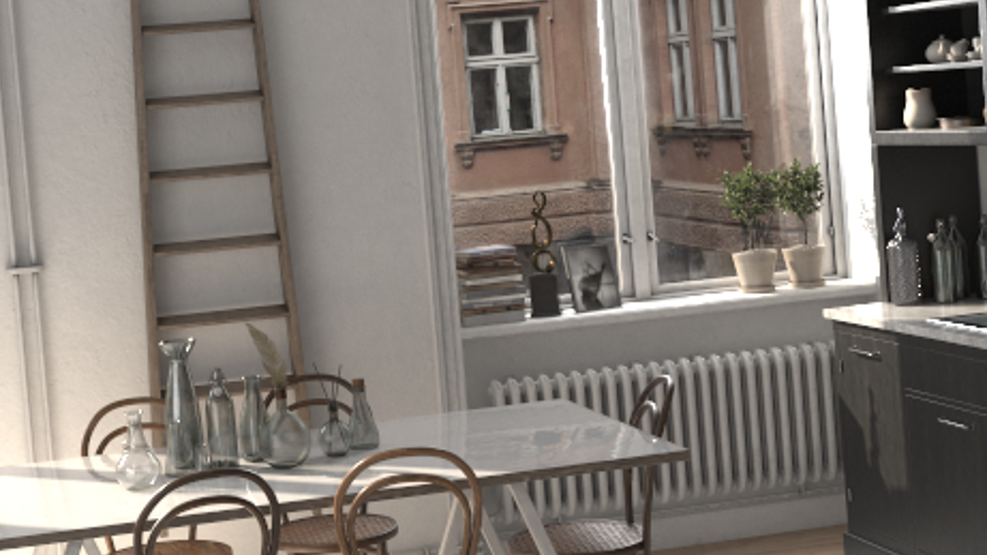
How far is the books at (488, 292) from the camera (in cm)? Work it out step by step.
Edge pixels: (459, 295), (526, 291)
Actual span: about 25.9 cm
Span in the image = sqrt((526 - 459)^2 + (295 - 291)^2) = 67 px
Focal length: about 1900 px
Distance = focal length * actual span / span in the image = 1900 * 25.9 / 67 = 734.5 cm
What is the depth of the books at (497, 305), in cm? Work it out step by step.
Edge pixels: (461, 308), (526, 305)
Actual span: about 25.0 cm
Span in the image = sqrt((526 - 461)^2 + (308 - 305)^2) = 65 px
Distance = focal length * actual span / span in the image = 1900 * 25.0 / 65 = 730.8 cm
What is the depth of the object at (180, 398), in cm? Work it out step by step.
Edge pixels: (177, 339), (187, 471)
Actual span: about 40.2 cm
Span in the image = sqrt((187 - 177)^2 + (471 - 339)^2) = 132 px
Distance = focal length * actual span / span in the image = 1900 * 40.2 / 132 = 578.6 cm
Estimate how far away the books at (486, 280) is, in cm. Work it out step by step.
Edge pixels: (457, 283), (523, 279)
Actual span: about 25.7 cm
Span in the image = sqrt((523 - 457)^2 + (283 - 279)^2) = 66 px
Distance = focal length * actual span / span in the image = 1900 * 25.7 / 66 = 739.8 cm
